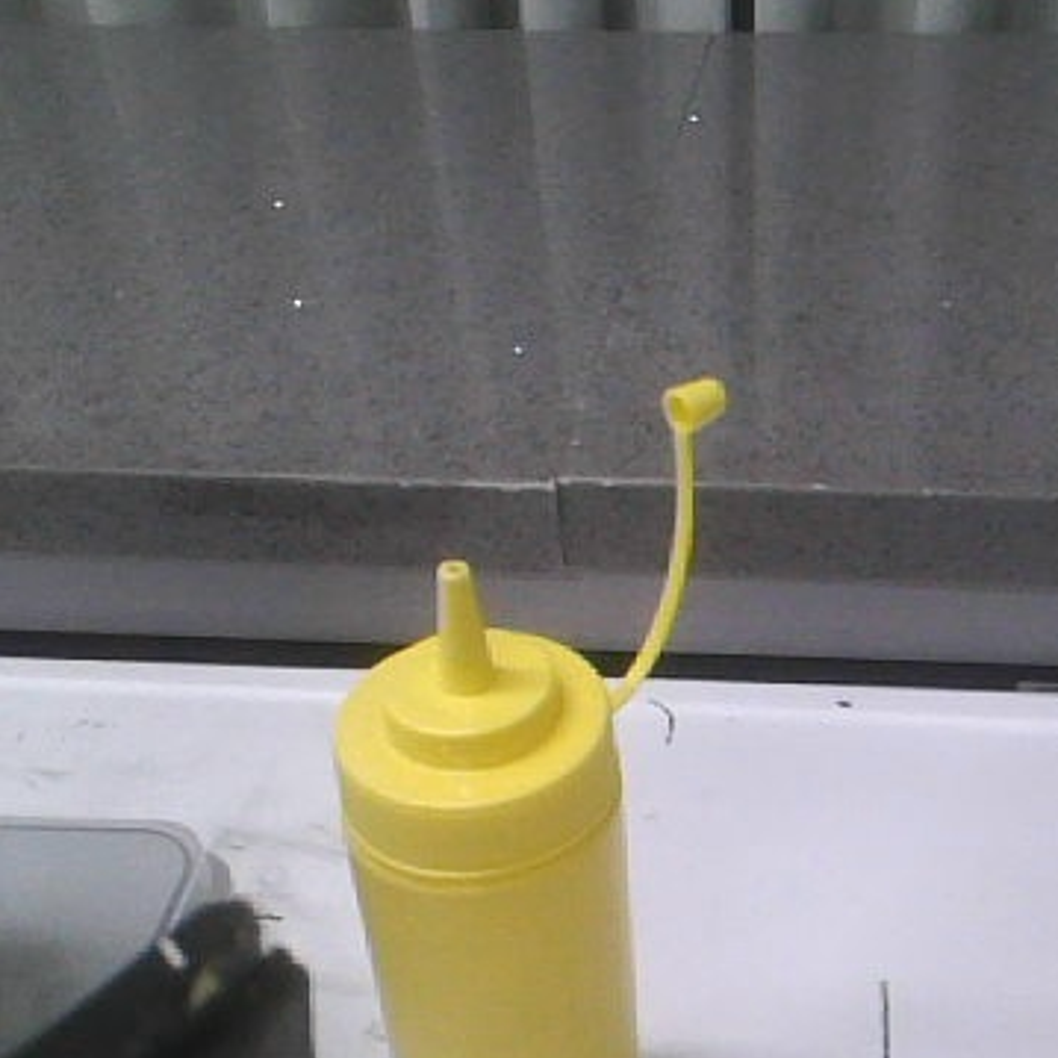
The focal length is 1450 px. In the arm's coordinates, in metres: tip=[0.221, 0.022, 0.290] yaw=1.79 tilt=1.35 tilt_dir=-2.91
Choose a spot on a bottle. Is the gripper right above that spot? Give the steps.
Bottle: pixel (475, 744)
Where the gripper would land: below the image
Gap right in the image ≈ -0.054 m
Gap up in the image ≈ 0.150 m
Image right, in the arm's axes = (cos(yaw), sin(yaw)) = (cos(1.79), sin(1.79)) = (-0.217, 0.976)
Image up, in the arm's axes = (-sin(yaw), cos(yaw)) = (-0.976, -0.217)
Move = gap right · image right + gap up · image up = -0.054 · (-0.217, 0.976) + 0.150 · (-0.976, -0.217) = (-0.135, -0.085) m
Goal = tip + move = (0.221, 0.022) + (-0.135, -0.085) = (0.086, -0.063) m
Length of the move = √((-0.135)² + (-0.085)²) = 0.160 m
Lined up (within 0.02 m)? 0.160 ≥ 0.02, so no
